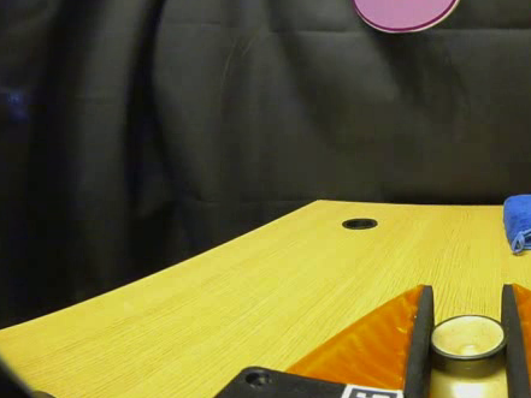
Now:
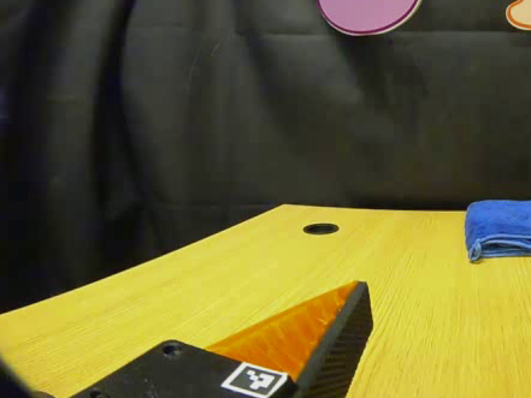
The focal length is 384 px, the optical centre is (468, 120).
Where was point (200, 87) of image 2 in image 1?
[235, 83]
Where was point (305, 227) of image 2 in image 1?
[343, 223]
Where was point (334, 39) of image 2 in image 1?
[370, 36]
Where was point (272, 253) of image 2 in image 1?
[314, 249]
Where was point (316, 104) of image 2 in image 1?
[352, 100]
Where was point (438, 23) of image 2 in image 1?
[474, 21]
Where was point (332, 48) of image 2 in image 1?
[368, 45]
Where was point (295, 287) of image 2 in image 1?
[342, 285]
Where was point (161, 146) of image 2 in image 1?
[196, 142]
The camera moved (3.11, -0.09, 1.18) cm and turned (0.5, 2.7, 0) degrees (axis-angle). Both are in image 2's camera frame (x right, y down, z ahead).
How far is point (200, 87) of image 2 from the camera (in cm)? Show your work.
In image 1: (235, 83)
Lens distortion: too large to triangulate
Estimated depth: about 54.4 cm
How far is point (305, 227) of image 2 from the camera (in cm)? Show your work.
In image 1: (343, 223)
Lens distortion: too large to triangulate
Estimated depth: about 52.5 cm
